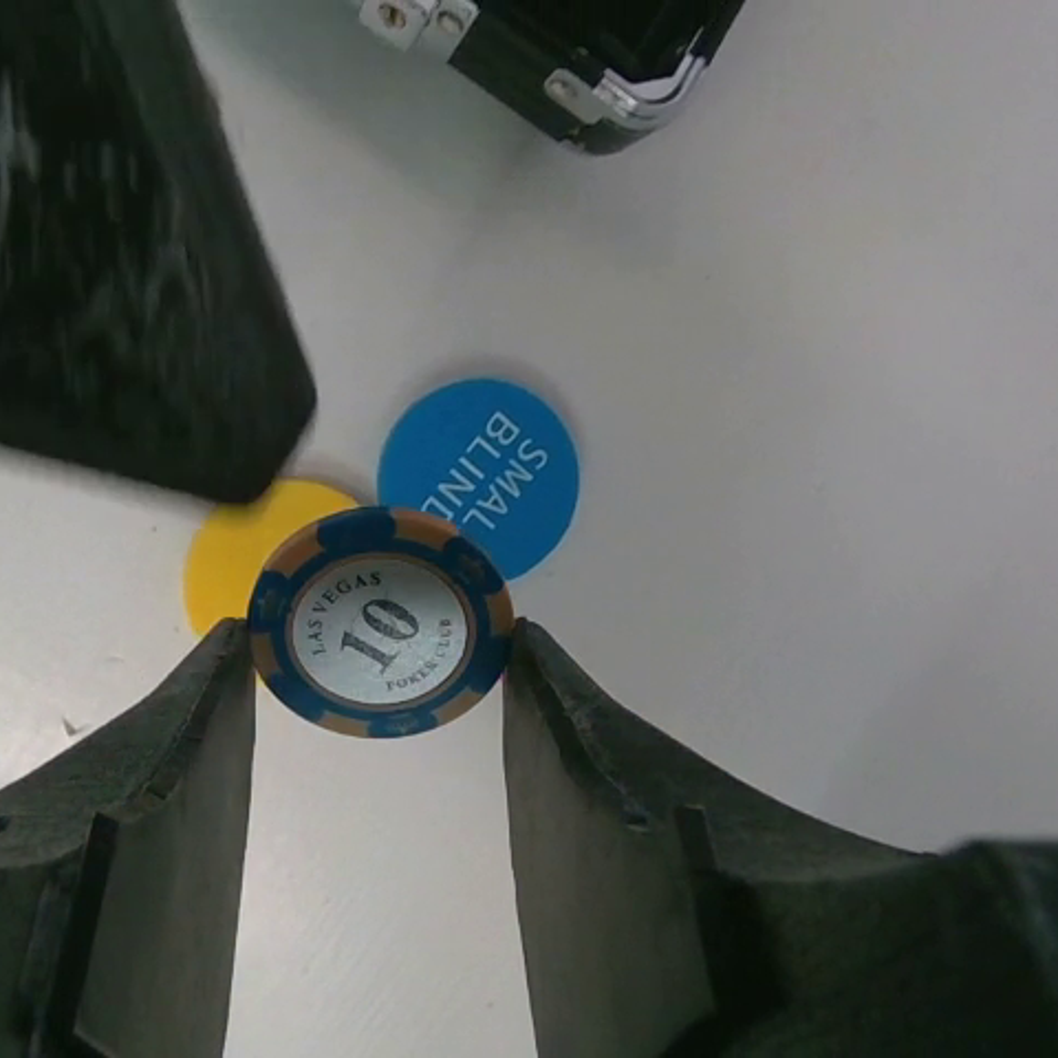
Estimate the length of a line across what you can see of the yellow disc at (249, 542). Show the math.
Physical size: about 4.1 cm
Edges: (185, 606), (311, 482)
Size in the image = sqrt((311 - 185)^2 + (606 - 482)^2) = 177 px
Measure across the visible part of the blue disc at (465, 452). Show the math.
Physical size: about 4.8 cm
Edges: (405, 417), (572, 515)
Size in the image = sqrt((572 - 405)^2 + (515 - 417)^2) = 194 px
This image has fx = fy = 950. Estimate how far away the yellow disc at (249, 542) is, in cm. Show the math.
Distance from the camera = focal length * physical size / size in the image = 950 * 4.1 / 177 = 22.0 cm
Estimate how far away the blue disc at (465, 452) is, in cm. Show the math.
Distance from the camera = focal length * physical size / size in the image = 950 * 4.8 / 194 = 23.5 cm
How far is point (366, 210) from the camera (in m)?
0.22
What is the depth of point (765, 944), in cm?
4.8
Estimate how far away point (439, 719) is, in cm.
14.7
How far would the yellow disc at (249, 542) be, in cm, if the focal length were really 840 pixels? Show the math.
Distance from the camera = focal length * physical size / size in the image = 840 * 4.1 / 177 = 19.5 cm
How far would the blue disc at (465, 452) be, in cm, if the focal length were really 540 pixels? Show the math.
Distance from the camera = focal length * physical size / size in the image = 540 * 4.8 / 194 = 13.4 cm
